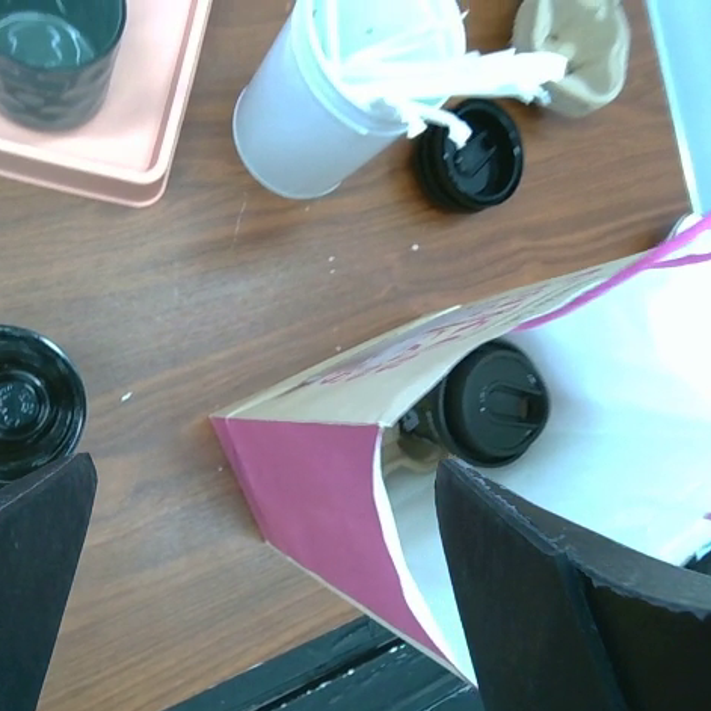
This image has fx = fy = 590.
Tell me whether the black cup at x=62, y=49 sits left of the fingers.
Yep

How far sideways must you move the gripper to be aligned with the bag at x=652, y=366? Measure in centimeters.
21.2 cm to the right

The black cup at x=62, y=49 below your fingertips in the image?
Nope

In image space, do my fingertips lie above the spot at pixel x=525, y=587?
Yep

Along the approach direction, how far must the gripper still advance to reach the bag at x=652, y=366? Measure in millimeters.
Approximately 139 mm

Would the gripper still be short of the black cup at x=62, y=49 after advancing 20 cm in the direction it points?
Yep

